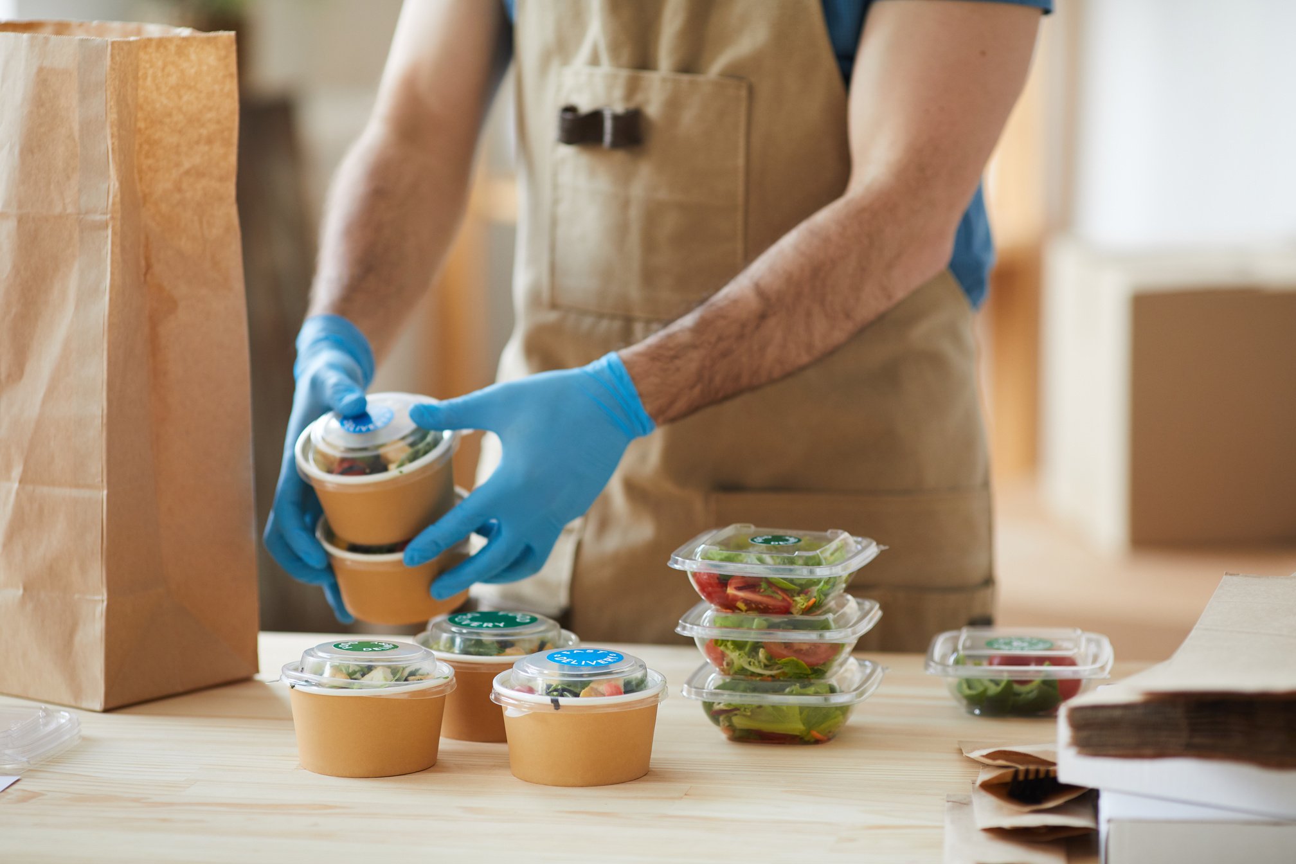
### How far from the camera would you say the stacked kraft food container seen at 382,504 is?
~1.38 metres

### Going by depth from the camera, is the clear plastic salad container seen at 771,567 the nearer one relative to the spot at 830,24? Reply YES or NO.
YES

### I need the actual distance from the spot at 830,24 to the blue nitrile glove seen at 315,395, not the on-screen one.
~0.50 metres

### the depth at the blue nitrile glove seen at 315,395?
~1.55 metres

### Given the spot at 442,31 and the spot at 9,180, return the one farther from the camera.
the spot at 442,31

### I want to know how far the spot at 913,528 is from the camera.
~1.73 metres

### Straight-line distance, the stacked kraft food container seen at 382,504 to the clear plastic salad container seen at 771,567?
~0.27 metres

